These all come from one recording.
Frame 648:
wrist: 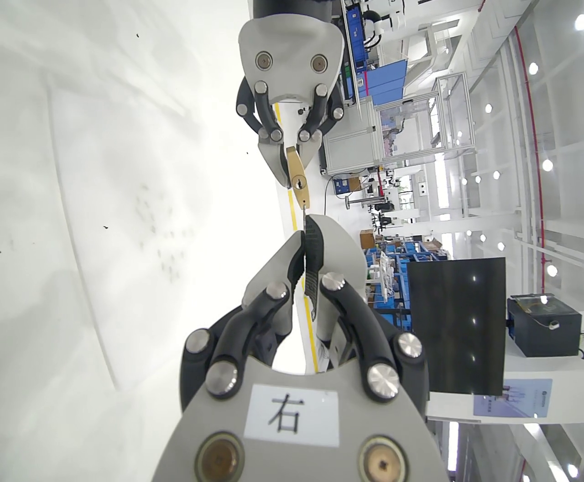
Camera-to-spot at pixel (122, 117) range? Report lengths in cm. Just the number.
23.2
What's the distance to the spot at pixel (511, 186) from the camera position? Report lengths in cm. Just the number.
449.0
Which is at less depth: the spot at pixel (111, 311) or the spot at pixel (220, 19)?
spot at pixel (111, 311)
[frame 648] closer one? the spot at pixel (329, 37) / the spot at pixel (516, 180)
spot at pixel (329, 37)
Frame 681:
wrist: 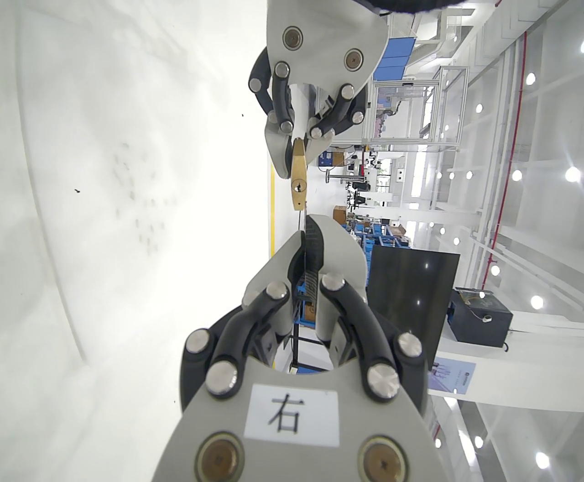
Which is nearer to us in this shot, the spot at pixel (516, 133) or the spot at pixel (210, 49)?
spot at pixel (210, 49)
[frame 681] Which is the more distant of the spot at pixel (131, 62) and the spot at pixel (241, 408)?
spot at pixel (131, 62)
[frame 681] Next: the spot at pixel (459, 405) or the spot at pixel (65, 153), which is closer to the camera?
spot at pixel (65, 153)
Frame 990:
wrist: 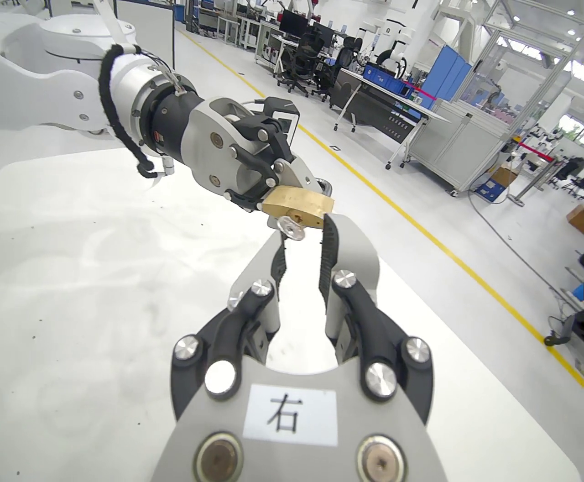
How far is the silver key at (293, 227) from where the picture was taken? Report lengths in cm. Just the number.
15.3
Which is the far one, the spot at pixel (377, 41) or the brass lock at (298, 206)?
spot at pixel (377, 41)
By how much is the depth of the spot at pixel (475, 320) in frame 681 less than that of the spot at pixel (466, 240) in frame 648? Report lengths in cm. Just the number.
348.9
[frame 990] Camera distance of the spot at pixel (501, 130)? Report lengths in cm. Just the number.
210.7
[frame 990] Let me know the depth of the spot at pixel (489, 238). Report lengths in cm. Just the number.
210.5
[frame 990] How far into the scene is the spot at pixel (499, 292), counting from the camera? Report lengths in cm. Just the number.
158.9
